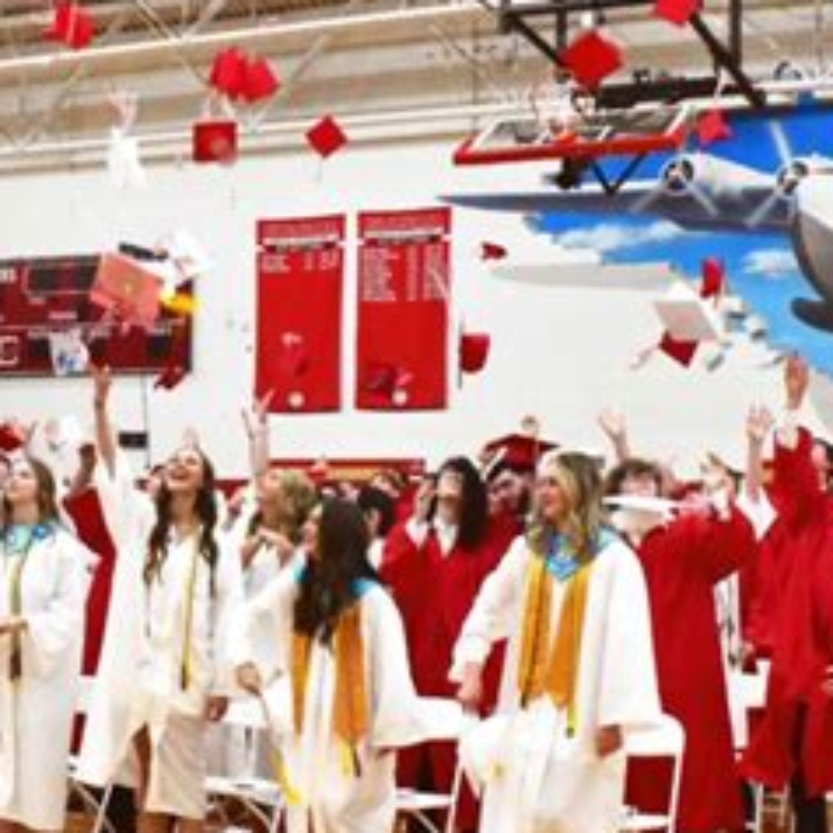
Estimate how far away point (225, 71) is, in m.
11.820
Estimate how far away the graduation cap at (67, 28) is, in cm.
1031.2
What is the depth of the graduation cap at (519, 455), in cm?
803.9
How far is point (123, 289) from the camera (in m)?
7.023
